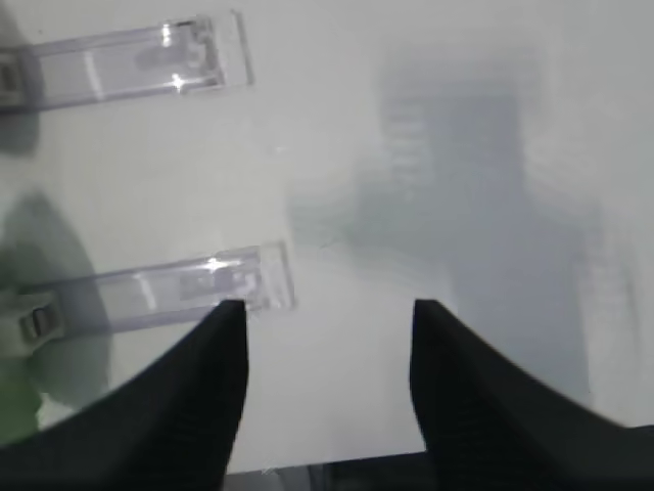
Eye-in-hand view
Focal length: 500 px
closer to camera: the spot at (81, 413) or the spot at (437, 133)? Answer in a sentence.
=> The closer one is the spot at (81, 413).
how far away is the spot at (582, 223) from the camera in this shot
(Unit: millimetres) Tell me briefly.
=> About 275 mm from the camera.
Depth reading at the spot at (115, 89) in millimetres? Tell me briefly.
=> 264 mm from the camera.
The spot at (52, 230) closer than 400 mm to the lens? True or false?
=> true
Work out how far the spot at (81, 413) is from the spot at (115, 89). (Unit: millimetres) Tell me briefly.
=> Best guess: 230 mm.
Would you say the spot at (95, 101) sits under 200 mm away from the camera? True or false?
=> false
Depth to the spot at (455, 109), please. (Unit: millimetres) Tell me briefly.
=> Somewhere near 267 mm.
Distance of the spot at (455, 109) relative to the spot at (52, 230) in millimetres? Answer in a sentence.
=> I'd say 228 mm.
